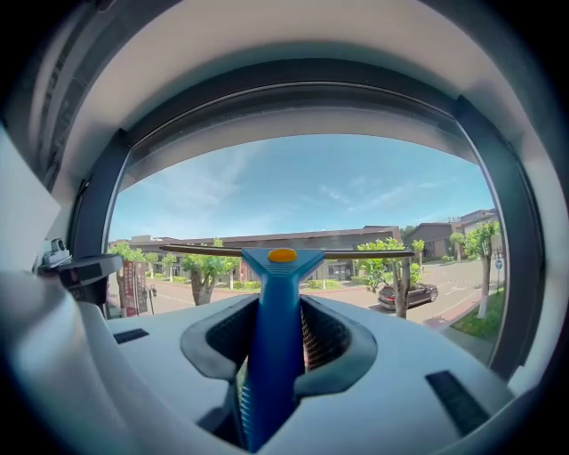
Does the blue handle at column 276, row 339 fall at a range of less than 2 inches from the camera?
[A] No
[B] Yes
[A]

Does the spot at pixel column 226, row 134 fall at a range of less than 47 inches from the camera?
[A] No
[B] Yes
[B]

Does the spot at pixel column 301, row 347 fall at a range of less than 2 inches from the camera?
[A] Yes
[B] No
[B]

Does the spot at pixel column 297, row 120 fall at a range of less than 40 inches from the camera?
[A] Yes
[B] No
[A]

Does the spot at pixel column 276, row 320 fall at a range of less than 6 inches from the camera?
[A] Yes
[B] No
[A]

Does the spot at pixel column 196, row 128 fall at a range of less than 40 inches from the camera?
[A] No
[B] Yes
[B]

